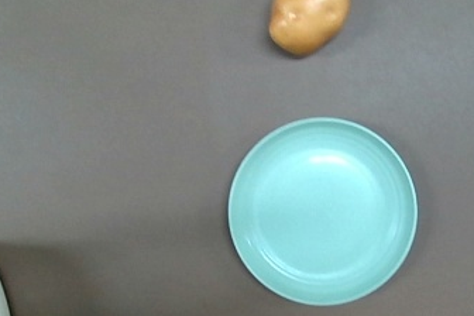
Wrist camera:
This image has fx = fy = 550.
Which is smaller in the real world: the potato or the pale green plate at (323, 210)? the potato
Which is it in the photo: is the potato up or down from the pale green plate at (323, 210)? up
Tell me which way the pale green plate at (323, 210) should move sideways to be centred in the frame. left
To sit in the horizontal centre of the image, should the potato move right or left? left
